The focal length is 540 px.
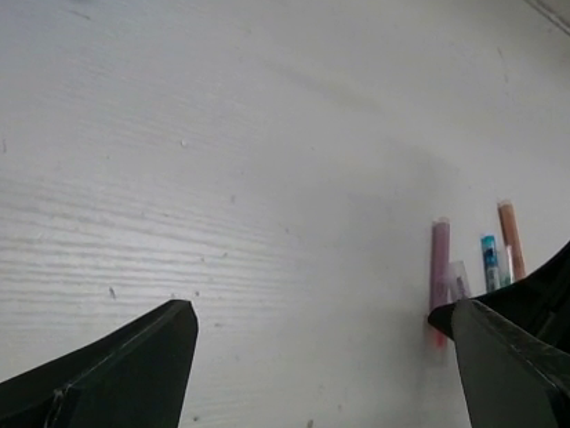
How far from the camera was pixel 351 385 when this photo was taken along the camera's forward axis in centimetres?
32.6

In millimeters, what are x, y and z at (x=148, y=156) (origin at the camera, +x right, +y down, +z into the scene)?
(-72, -30, 299)

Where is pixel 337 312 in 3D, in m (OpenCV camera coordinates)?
(0.034, 0.063, 0.339)

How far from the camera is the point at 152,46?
1.061 ft

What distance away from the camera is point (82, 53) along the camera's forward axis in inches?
11.68

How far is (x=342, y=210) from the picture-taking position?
0.370m

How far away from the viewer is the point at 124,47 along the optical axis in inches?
12.32

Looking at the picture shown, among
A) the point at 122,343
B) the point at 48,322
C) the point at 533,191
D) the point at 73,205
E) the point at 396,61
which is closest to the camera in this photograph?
the point at 122,343

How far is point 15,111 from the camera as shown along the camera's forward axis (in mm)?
267

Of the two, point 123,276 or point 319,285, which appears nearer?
point 123,276

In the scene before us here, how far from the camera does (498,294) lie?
1.109ft

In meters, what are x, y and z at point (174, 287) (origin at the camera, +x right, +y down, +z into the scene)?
(-0.056, 0.038, 0.282)

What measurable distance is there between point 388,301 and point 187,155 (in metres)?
0.167

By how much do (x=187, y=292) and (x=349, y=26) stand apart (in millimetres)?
268

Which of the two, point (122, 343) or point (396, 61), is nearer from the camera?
point (122, 343)

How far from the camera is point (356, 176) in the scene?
390mm

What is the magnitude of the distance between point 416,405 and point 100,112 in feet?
0.869

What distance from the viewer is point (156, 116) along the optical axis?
31.0 centimetres

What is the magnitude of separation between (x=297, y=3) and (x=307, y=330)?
0.243 metres

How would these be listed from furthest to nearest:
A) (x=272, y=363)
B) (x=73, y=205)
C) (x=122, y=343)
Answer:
(x=272, y=363)
(x=73, y=205)
(x=122, y=343)

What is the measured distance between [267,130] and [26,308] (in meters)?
0.177

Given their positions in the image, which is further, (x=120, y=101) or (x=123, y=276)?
(x=120, y=101)

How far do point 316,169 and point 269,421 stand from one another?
0.167 m
